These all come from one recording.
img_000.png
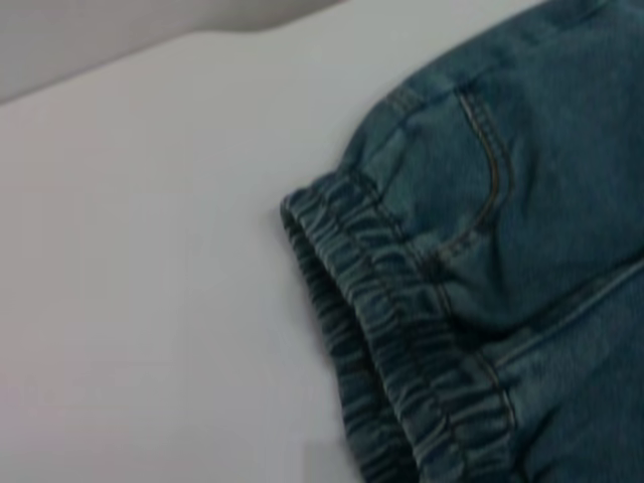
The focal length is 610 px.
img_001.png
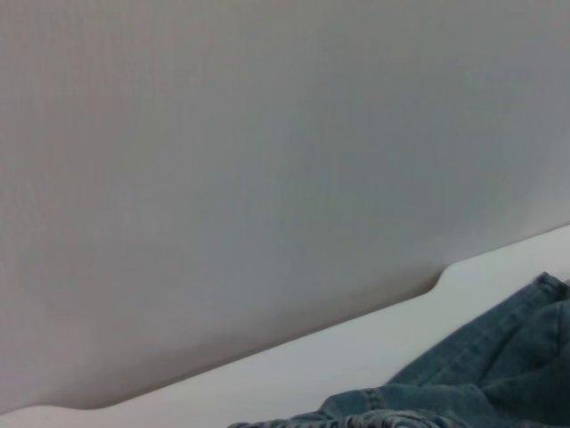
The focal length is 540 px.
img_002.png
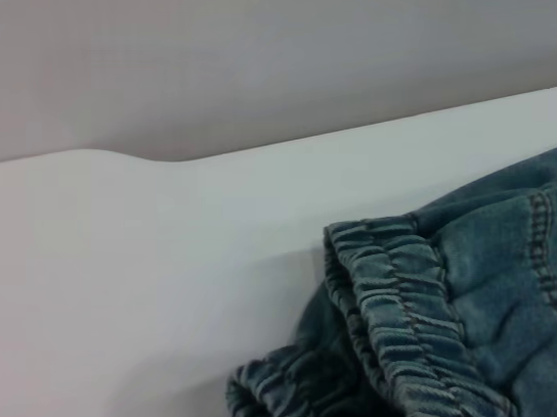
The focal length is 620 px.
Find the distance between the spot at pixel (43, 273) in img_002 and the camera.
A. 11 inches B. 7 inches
A.
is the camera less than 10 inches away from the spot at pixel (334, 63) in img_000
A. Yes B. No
B.
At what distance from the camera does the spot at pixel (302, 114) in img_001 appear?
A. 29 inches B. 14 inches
B.
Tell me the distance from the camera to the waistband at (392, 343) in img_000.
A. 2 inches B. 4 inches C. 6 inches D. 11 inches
D.
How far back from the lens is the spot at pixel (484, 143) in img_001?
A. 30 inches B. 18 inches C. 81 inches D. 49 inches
B.
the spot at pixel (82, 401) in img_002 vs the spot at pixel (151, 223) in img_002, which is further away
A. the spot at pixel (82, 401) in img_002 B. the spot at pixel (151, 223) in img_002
B.
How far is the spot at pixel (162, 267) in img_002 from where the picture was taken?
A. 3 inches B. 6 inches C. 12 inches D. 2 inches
C.
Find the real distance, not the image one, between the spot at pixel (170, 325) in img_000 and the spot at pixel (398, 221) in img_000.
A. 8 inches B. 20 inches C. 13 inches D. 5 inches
D.
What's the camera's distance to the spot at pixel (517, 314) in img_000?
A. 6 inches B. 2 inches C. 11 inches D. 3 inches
C.
